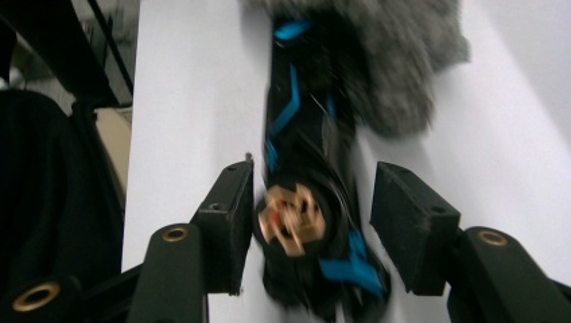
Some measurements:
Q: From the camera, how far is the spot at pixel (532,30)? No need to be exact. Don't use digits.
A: Eighteen centimetres
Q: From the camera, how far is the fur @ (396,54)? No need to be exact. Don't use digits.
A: Thirteen centimetres
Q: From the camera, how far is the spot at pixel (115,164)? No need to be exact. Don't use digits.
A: Twenty-seven centimetres
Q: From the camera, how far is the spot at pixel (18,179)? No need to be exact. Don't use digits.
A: Twenty-two centimetres
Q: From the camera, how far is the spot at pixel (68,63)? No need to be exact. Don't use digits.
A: Thirty-eight centimetres
